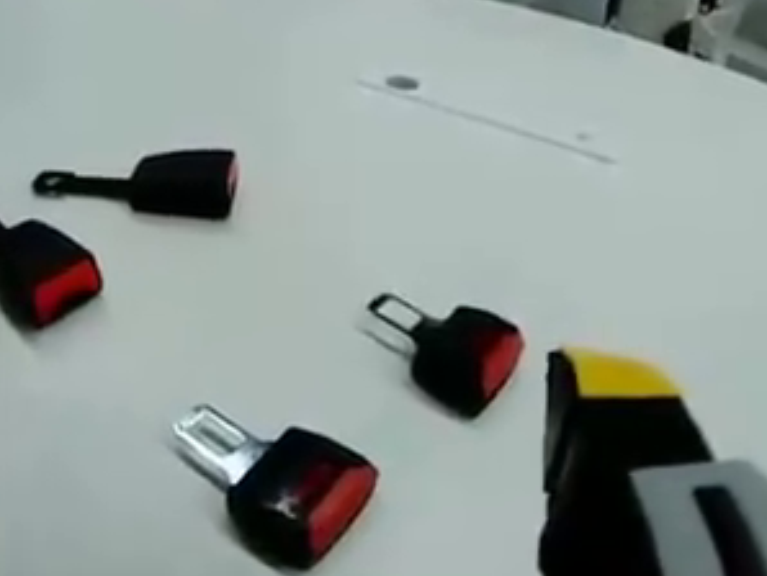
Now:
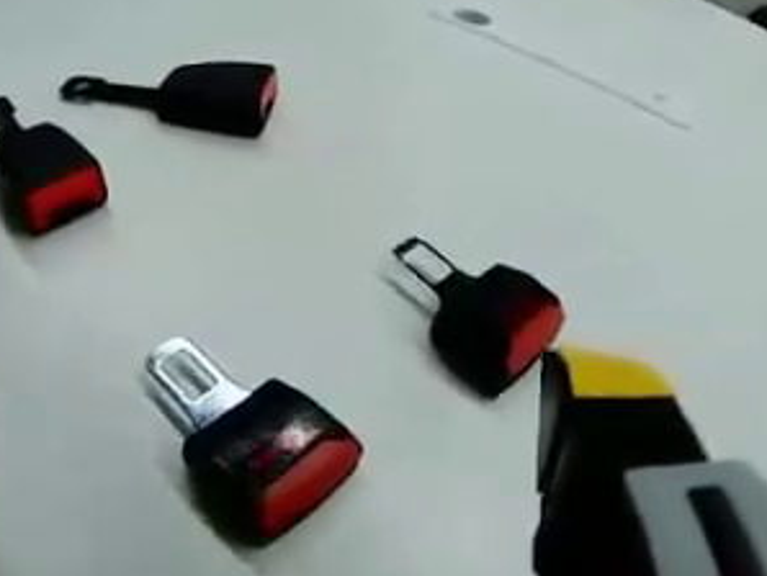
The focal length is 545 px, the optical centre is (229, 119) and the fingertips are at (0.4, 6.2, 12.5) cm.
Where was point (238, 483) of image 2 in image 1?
[283, 516]
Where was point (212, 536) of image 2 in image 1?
[261, 565]
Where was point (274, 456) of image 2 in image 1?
[310, 489]
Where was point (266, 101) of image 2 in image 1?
[230, 184]
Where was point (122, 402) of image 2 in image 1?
[156, 467]
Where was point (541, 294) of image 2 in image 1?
[501, 326]
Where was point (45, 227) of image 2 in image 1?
[48, 319]
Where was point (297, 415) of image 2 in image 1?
[321, 453]
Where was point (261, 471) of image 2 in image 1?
[302, 503]
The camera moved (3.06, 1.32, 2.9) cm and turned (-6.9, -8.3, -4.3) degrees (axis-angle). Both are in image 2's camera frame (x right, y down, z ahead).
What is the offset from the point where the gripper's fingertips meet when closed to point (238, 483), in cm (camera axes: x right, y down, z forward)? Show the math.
In image 1: (283, 516)
Lens distortion: noticeable, but triangulation still works here
With the camera's turn undone = (283, 516) rotated by (6.9, 8.3, 4.3) degrees = (331, 435)
Disparity in x = 331 - 238 = 93 px
Pixels from centre = 331 - 229 = 102 px
Depth = (focal length * move right - pixels from centre * move ahead) / disparity = (545 * 3.06 - 102 * 2.9) / 93 = (1667.7 - 295.8) / 93 = 1371.9 / 93 = 14.8 cm
Right of the camera ~ 0.3 cm
Down from the camera ~ 11.8 cm
Offset = (right, down, depth) - fingertips = (0.3, 11.8, 14.8) - (0.4, 6.2, 12.5) = (-0.1, 5.6, 2.3) cm
Between the fingers? no
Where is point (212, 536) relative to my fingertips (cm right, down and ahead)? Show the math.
In image 1: (261, 565)
Lens distortion: noticeable, but triangulation still works here
With the camera's turn undone = (261, 565) rotated by (6.9, 8.3, 4.3) degrees = (306, 474)
Disparity in x = 306 - 212 = 94 px
Pixels from centre = 306 - 229 = 77 px
Depth = (focal length * move right - pixels from centre * move ahead) / disparity = (545 * 3.06 - 77 * 2.9) / 94 = (1667.7 - 223.3) / 94 = 1444.4 / 94 = 15.4 cm
Right of the camera ~ -0.6 cm
Down from the camera ~ 15.0 cm
Offset = (right, down, depth) - fingertips = (-0.6, 15.0, 15.4) - (0.4, 6.2, 12.5) = (-1.0, 8.8, 2.9) cm
Between the fingers? no
